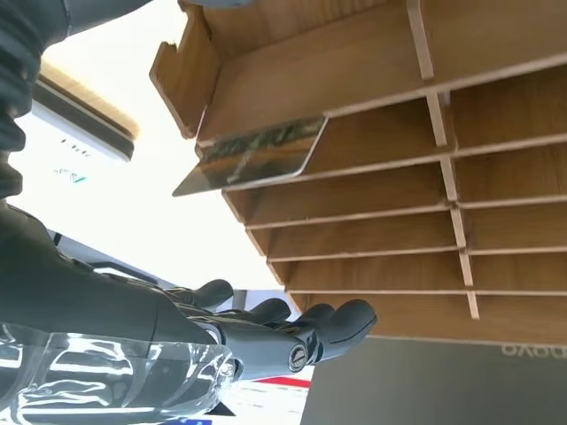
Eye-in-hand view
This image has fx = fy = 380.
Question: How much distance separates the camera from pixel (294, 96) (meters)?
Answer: About 0.155 m

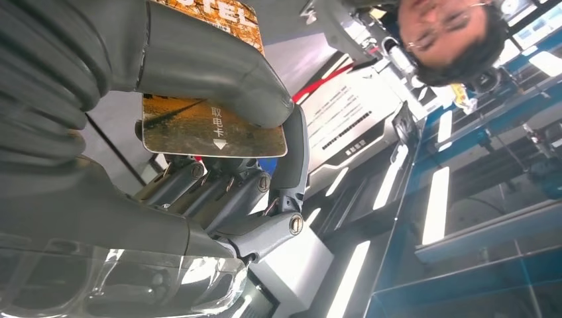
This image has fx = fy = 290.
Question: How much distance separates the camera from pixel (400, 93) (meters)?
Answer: About 6.150 m

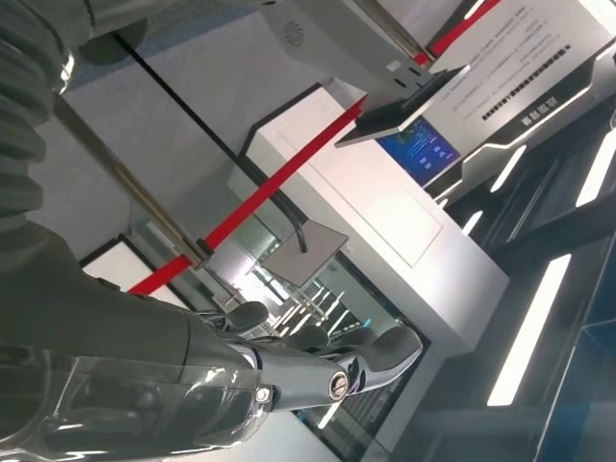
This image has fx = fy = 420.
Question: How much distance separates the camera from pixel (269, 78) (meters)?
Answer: About 2.910 m

